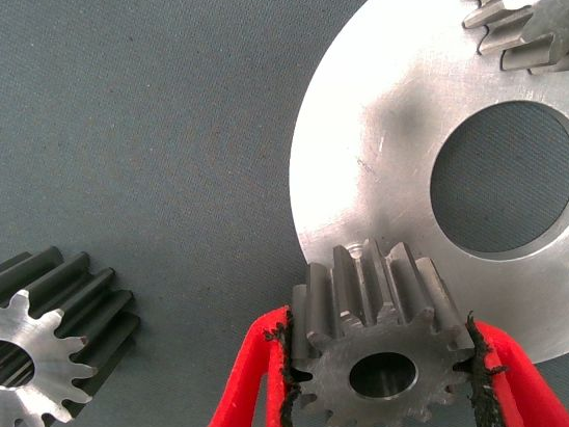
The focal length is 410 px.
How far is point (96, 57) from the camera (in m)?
0.119
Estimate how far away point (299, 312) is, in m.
0.096
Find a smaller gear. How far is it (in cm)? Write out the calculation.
Pixel: (379, 356)
Edges: (293, 336), (468, 336)
Size in pixels = 468 − 293 = 175 px
Actual size ≈ 3.8 cm
Depth = focal length × actual size ÷ size in pixels = 410 × 3.8 ÷ 175 = 8.9 cm
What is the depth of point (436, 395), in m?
0.093
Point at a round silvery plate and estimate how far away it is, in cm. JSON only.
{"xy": [373, 163], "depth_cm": 12.6}
